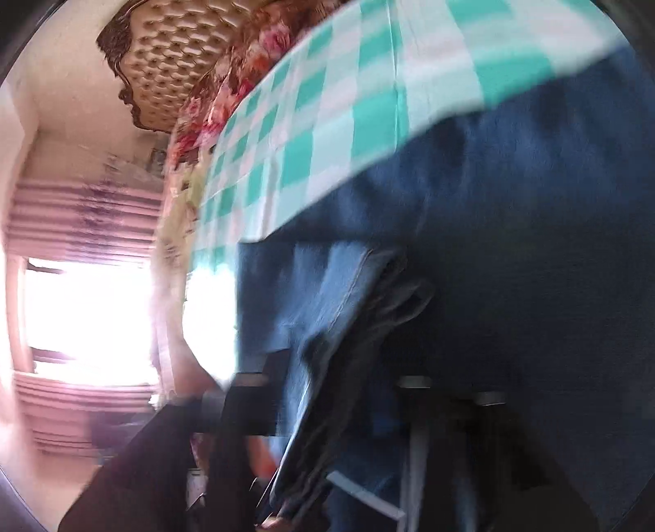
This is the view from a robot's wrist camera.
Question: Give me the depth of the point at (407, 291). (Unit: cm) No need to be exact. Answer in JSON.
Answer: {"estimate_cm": 12}

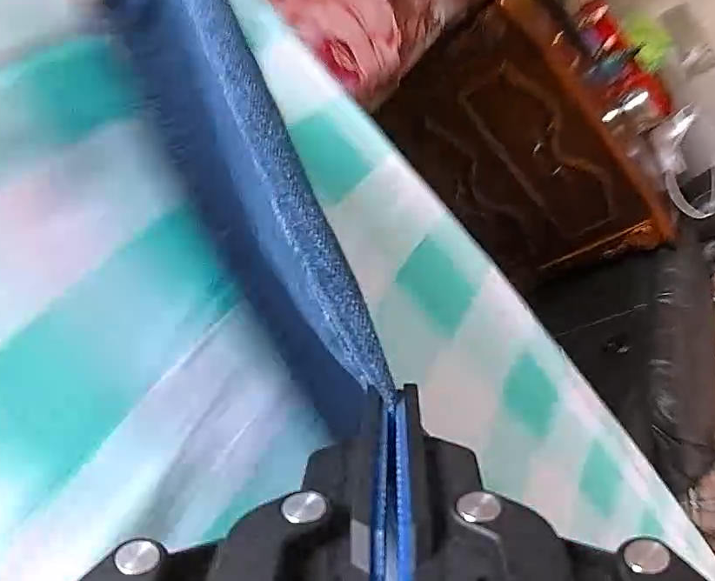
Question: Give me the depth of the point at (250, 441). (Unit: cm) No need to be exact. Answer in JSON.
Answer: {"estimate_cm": 21}

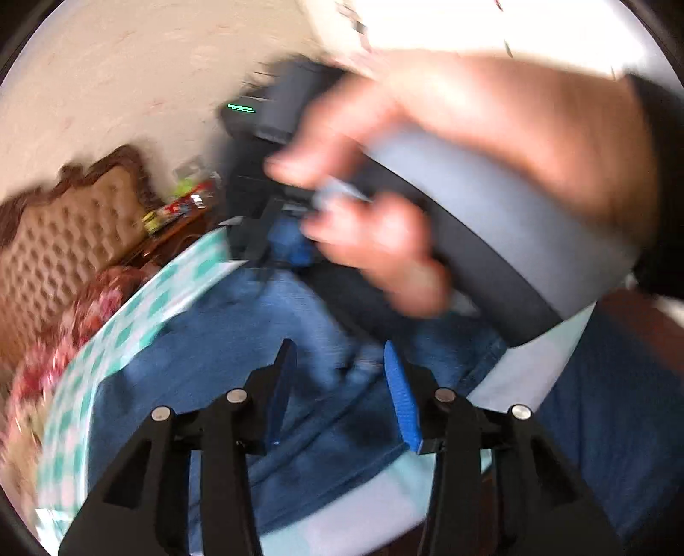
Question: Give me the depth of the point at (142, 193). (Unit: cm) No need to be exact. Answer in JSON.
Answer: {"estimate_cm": 103}

